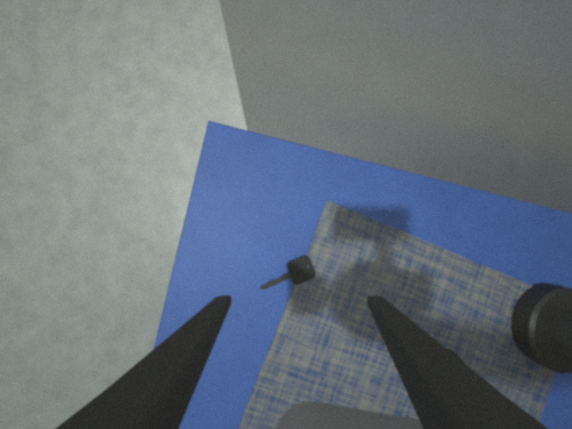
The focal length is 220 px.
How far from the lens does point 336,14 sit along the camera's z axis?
0.650 ft

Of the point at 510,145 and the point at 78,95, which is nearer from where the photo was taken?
the point at 510,145

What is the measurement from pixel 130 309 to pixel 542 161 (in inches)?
49.80

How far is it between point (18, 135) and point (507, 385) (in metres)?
1.51

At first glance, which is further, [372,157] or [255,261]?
[372,157]

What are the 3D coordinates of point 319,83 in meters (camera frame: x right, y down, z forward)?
(0.046, -0.176, 0.296)

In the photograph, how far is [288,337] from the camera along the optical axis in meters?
0.22

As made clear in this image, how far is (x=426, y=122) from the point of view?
0.33 m

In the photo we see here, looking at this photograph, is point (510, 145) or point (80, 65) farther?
point (80, 65)

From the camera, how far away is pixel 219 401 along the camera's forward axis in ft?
0.72

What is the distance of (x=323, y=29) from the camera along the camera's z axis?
0.22 metres

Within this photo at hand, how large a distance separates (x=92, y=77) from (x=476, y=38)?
4.092 feet

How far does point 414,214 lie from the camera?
0.786ft

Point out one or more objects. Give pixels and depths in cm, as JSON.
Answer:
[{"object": "key", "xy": [294, 272], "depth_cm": 22.2}]

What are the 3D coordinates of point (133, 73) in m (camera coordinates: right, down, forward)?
(-0.622, -0.576, 0.919)

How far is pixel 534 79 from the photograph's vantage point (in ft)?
0.71

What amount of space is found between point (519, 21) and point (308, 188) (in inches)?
8.29

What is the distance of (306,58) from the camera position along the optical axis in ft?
0.85
